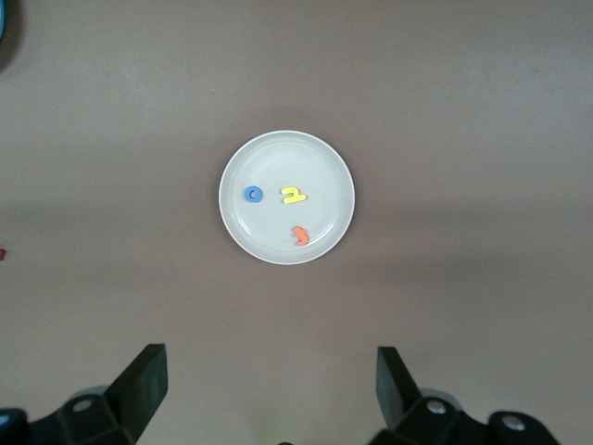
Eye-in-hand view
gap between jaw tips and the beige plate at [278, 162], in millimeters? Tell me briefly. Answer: Looks like 397 mm.
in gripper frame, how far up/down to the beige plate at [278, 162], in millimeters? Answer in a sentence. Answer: You'd move 107 mm up.
